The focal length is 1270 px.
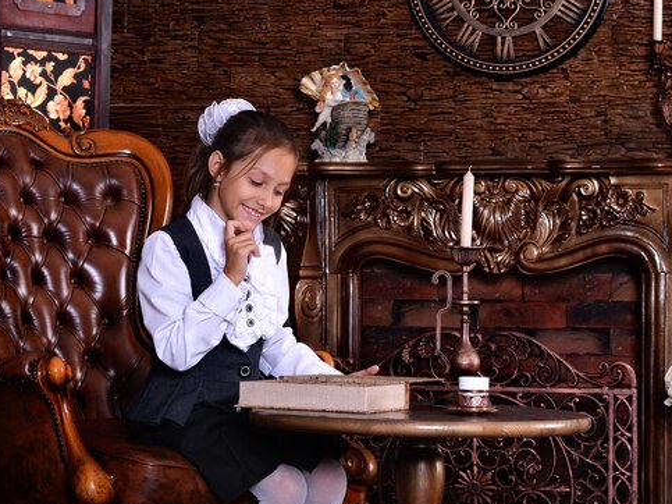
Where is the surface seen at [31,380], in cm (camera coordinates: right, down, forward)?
(-62, 26, 262)

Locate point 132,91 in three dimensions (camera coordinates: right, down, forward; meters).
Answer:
(-0.75, -0.59, 4.70)

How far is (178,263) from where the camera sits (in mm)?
2775

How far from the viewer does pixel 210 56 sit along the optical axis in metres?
4.65

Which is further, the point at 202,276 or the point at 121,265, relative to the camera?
the point at 121,265

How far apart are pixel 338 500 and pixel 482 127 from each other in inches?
80.0

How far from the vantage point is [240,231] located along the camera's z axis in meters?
2.78

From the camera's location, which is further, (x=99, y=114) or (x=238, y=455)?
(x=99, y=114)

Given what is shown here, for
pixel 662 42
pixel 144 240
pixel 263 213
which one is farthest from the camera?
pixel 662 42

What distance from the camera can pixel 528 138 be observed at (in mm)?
4371

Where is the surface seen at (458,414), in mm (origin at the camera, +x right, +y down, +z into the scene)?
(228, 302, 2365)

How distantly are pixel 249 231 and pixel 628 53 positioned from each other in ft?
6.64

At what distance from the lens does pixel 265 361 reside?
3.01 m

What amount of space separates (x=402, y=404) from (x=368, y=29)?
2382 mm

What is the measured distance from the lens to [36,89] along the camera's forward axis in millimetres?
4516

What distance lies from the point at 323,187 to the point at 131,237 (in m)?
0.98

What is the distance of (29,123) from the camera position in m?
3.42

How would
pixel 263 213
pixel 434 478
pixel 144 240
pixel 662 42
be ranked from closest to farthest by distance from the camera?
pixel 434 478
pixel 263 213
pixel 144 240
pixel 662 42

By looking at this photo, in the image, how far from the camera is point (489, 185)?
4.08 meters

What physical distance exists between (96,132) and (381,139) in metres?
1.28

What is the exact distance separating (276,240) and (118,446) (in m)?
0.67

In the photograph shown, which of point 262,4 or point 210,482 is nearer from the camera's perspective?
point 210,482

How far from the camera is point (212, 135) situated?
3.01m
